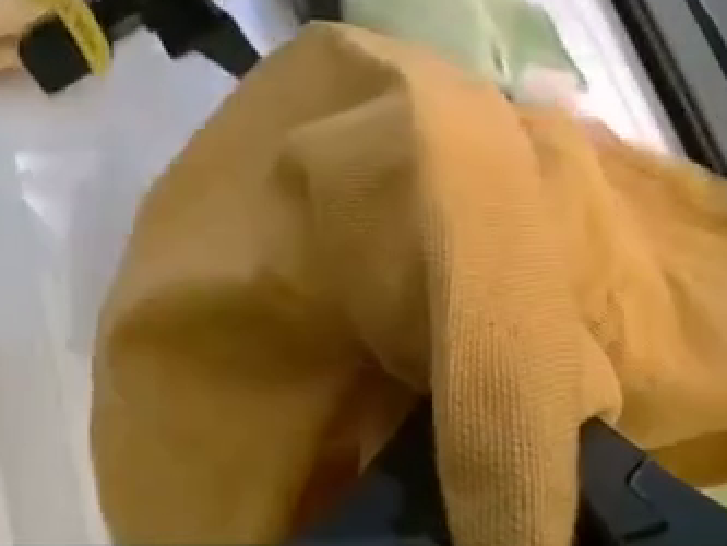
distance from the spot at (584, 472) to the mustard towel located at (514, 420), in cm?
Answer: Roughly 1.0 cm
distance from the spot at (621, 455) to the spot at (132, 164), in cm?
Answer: Roughly 39.7 cm
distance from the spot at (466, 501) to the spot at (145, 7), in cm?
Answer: Roughly 26.4 cm
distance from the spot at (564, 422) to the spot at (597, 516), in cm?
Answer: Roughly 1.1 cm
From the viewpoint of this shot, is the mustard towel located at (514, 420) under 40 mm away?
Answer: No
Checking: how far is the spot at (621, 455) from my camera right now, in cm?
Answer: Roughly 7.4 cm
